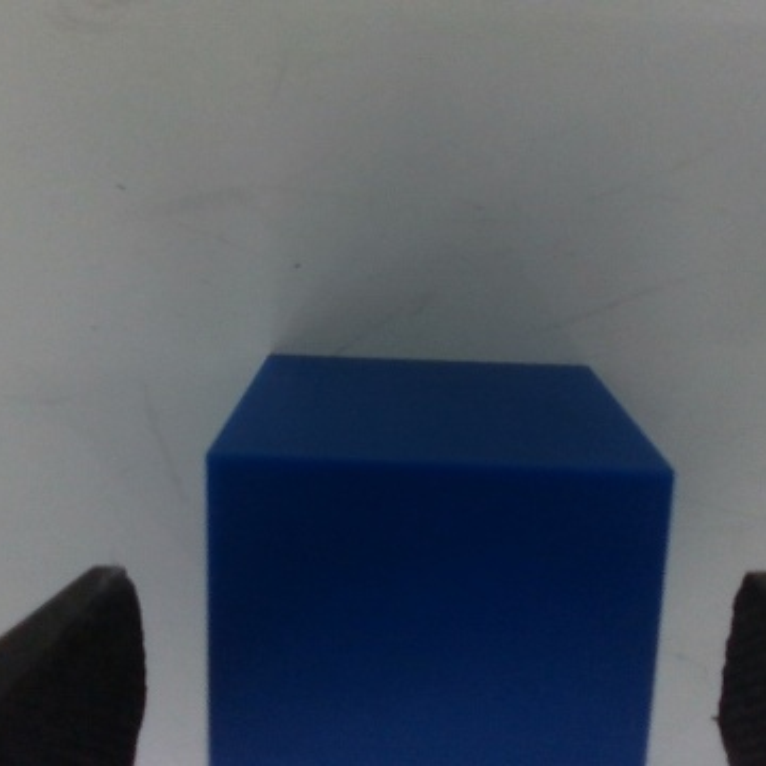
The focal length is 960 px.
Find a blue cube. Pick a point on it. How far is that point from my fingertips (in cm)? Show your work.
Where the fingertips would meet: pixel (428, 647), depth ~ 11.9 cm
Blue cube: pixel (441, 490), depth ~ 10.3 cm
Forward = object depth - fingertip depth = 10.3 - 11.9 = -1.6 cm
Right of the fingertips ~ 0.0 cm
Down from the fingertips ~ -2.1 cm
Distance = sqrt(forward**2 + right**2 + down**2) = sqrt((-1.6)**2 + 0.0**2 + (-2.1)**2) = 2.6 cm
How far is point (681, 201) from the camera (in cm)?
14.9
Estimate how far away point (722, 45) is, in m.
0.146
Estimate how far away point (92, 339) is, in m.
0.153
